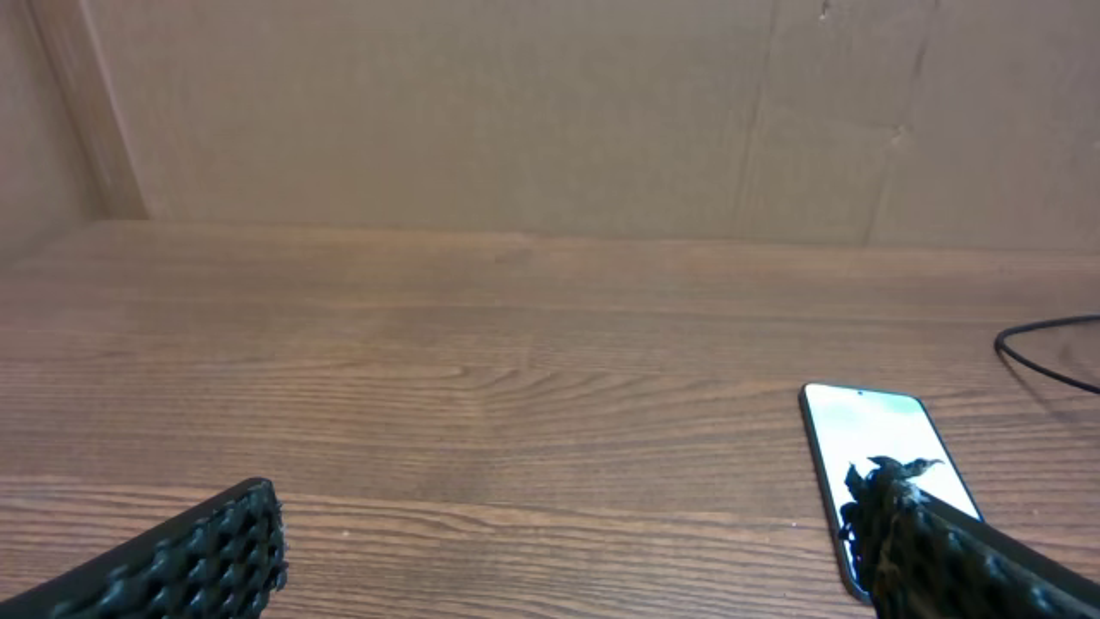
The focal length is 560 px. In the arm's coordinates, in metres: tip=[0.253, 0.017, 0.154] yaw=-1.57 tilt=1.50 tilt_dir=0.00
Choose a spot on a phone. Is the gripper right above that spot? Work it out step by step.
Phone: at (865, 422)
Where the gripper would land: below the image
Gap right in the image ≈ 0.202 m
Gap up in the image ≈ 0.201 m
Image right, in the arm's axes = (cos(yaw), sin(yaw)) = (cos(-1.57), sin(-1.57)) = (0.001, -1.000)
Image up, in the arm's axes = (-sin(yaw), cos(yaw)) = (1.000, 0.001)
Move = gap right · image right + gap up · image up = 0.202 · (0.001, -1.000) + 0.201 · (1.000, 0.001) = (0.201, -0.202) m
Target = tip + move = (0.253, 0.017) + (0.201, -0.202) = (0.454, -0.185) m
Length of the move = √(0.201² + (-0.202)²) = 0.285 m
Lined up (within 0.02 m)? 0.285 ≥ 0.02, so no
